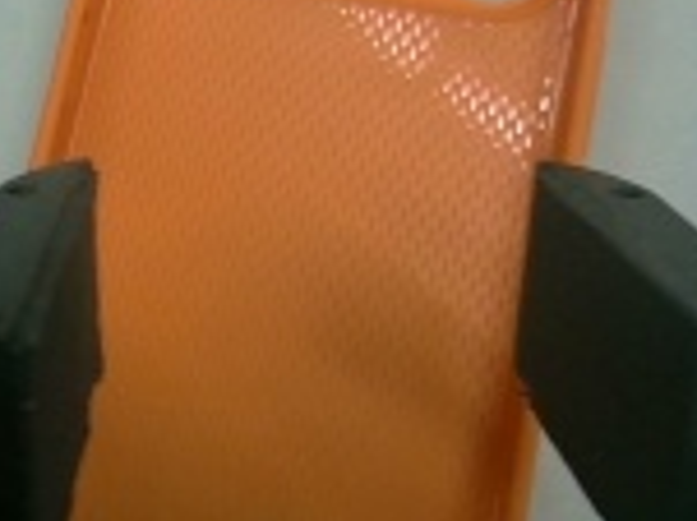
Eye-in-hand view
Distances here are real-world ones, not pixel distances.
[INFO] the point at column 399, row 200 → the point at column 537, row 352 length: 5 cm
[INFO] the point at column 593, row 325 z-depth: 9 cm
[INFO] depth to the point at column 537, row 352: 10 cm
[INFO] the point at column 316, row 191 camera depth: 15 cm
[INFO] the point at column 325, row 62 z distance from camera: 15 cm
[INFO] the point at column 399, row 200 distance from viewpoint: 15 cm
[INFO] the point at column 399, row 62 camera distance: 15 cm
